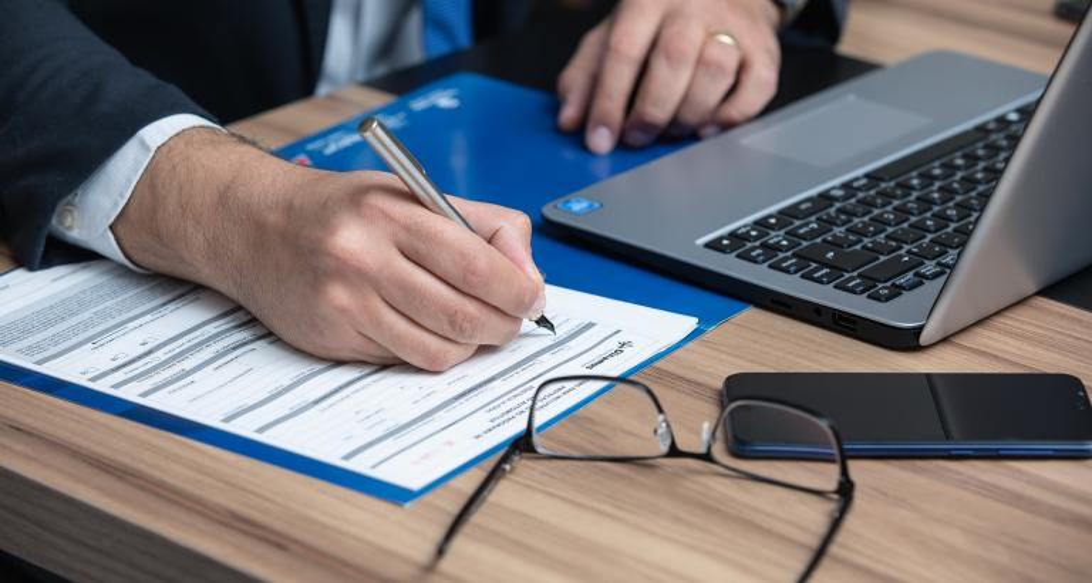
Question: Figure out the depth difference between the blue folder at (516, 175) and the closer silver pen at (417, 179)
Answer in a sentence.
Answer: From the camera, the blue folder at (516, 175) is more distant than the silver pen at (417, 179) by 21.0 cm.

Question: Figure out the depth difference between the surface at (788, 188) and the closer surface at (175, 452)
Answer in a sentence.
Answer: From the camera, the surface at (788, 188) is more distant than the surface at (175, 452) by 18.8 cm.

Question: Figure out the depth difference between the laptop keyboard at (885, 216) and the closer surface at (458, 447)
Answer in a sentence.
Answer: From the camera, the laptop keyboard at (885, 216) is more distant than the surface at (458, 447) by 14.9 cm.

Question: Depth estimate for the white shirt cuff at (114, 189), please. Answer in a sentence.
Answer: The camera depth at the white shirt cuff at (114, 189) is 93.3 cm.

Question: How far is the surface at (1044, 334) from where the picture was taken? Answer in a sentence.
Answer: In camera coordinates, the surface at (1044, 334) has a depth of 88.0 cm.

